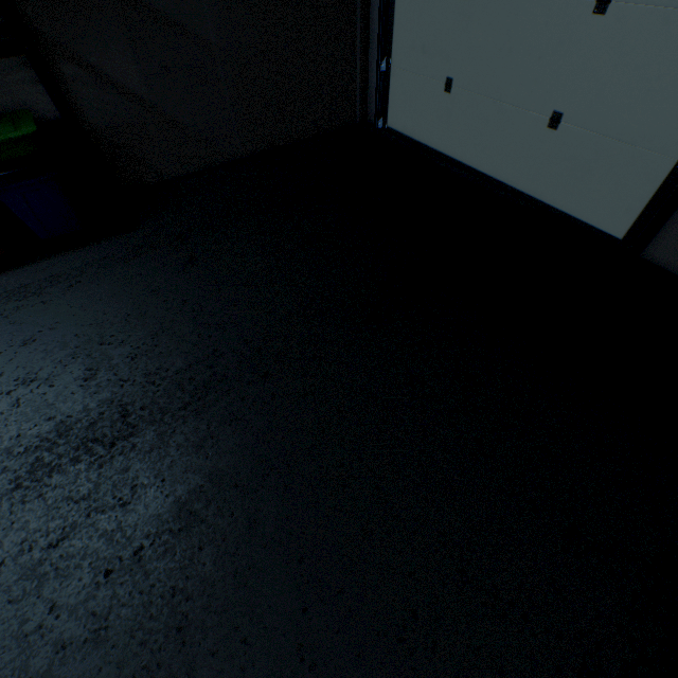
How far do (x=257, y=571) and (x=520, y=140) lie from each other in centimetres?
283

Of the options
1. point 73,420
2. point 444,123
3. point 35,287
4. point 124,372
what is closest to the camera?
point 73,420

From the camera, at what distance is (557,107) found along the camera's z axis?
2.02m

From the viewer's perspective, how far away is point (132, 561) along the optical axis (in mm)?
1144

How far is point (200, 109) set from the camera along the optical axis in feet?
8.72

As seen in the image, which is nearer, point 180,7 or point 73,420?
point 73,420

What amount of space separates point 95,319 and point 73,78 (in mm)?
1639

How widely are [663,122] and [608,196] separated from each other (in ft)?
1.32

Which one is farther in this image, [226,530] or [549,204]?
[549,204]

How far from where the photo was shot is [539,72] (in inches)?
79.3

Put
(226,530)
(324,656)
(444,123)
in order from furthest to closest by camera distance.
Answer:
(444,123) > (226,530) > (324,656)

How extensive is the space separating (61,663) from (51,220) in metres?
2.28

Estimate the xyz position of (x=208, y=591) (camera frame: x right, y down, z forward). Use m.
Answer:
(-0.42, 0.81, 1.08)

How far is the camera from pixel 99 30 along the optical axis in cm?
211

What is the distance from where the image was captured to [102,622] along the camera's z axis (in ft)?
3.43

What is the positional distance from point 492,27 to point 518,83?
15.0 inches

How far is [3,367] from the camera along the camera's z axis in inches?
66.1

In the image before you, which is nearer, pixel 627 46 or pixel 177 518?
pixel 177 518

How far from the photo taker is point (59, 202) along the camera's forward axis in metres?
2.09

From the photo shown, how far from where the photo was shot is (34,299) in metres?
1.98

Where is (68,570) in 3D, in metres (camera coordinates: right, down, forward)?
(-0.91, 0.77, 1.13)

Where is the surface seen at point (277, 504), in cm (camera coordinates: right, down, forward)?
(-23, 61, 124)

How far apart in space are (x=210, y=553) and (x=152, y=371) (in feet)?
2.89
